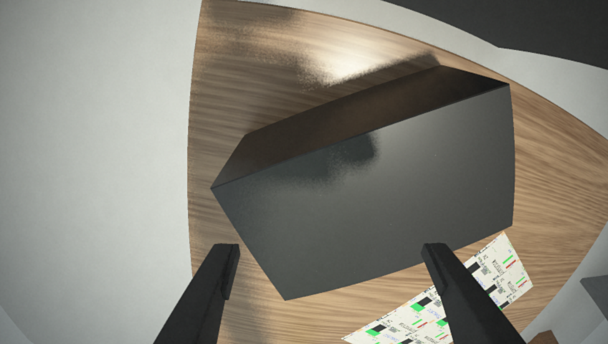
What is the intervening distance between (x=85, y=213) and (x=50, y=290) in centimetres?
136.0

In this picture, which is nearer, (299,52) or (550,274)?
(299,52)

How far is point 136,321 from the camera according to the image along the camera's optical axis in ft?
4.839

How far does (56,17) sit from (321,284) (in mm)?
1296

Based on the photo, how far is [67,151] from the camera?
3.026 ft

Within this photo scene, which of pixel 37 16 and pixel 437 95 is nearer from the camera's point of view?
pixel 437 95

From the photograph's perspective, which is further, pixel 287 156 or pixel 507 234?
pixel 507 234

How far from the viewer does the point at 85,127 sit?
2.870 ft

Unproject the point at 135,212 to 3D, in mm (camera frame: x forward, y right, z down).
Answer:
(1046, -731, 175)

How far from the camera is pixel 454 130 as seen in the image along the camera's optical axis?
138 millimetres

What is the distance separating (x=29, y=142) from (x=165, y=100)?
35.76 inches

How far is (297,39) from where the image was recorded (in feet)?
0.687

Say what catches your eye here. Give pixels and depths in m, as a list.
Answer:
- box (373,180): 0.153 m

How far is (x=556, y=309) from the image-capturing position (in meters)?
1.461

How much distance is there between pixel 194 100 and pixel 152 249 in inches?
46.20

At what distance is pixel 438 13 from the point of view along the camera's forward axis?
24.45 inches

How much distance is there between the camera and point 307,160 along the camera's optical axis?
0.149 m

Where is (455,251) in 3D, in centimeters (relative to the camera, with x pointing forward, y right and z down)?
(30.8, 19.3, 10.2)
